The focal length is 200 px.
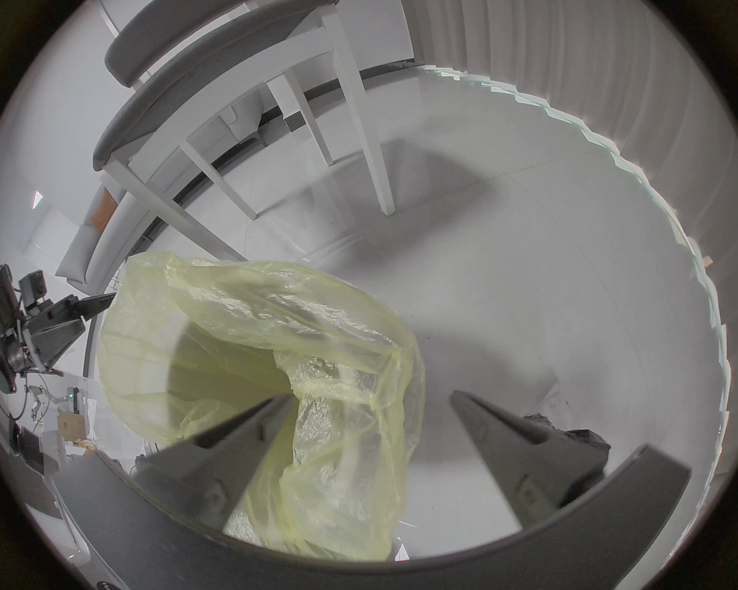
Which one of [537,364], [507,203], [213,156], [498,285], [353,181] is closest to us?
[537,364]

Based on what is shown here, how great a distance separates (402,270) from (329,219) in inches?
10.15

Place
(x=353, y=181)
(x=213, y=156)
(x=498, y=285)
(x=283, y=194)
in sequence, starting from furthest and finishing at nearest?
(x=213, y=156) → (x=283, y=194) → (x=353, y=181) → (x=498, y=285)

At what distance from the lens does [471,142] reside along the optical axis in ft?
1.671

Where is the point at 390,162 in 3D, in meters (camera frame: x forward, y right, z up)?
(0.550, 0.068, 0.415)

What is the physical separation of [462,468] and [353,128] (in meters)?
1.156

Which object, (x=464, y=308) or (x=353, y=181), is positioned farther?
(x=353, y=181)

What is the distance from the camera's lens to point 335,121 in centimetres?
82.7

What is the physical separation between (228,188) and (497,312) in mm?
795

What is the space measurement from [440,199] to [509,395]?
43.8cm

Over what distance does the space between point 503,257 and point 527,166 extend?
362 millimetres

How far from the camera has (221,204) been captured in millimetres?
796

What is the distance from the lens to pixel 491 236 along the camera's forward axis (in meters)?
0.373

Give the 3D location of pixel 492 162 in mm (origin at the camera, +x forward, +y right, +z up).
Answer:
(453, 360, 388)

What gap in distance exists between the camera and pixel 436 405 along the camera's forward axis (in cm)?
28.8

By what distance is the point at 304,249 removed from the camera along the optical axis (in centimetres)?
49.4

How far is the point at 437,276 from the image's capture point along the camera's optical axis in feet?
1.221

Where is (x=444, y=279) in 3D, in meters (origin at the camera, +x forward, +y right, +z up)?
(0.366, 0.144, 0.031)

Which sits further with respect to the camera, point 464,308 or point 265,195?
point 265,195

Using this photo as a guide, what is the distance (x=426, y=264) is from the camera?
15.25 inches

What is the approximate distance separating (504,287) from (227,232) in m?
0.899

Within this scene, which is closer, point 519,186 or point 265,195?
point 519,186

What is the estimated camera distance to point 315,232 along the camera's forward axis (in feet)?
1.663
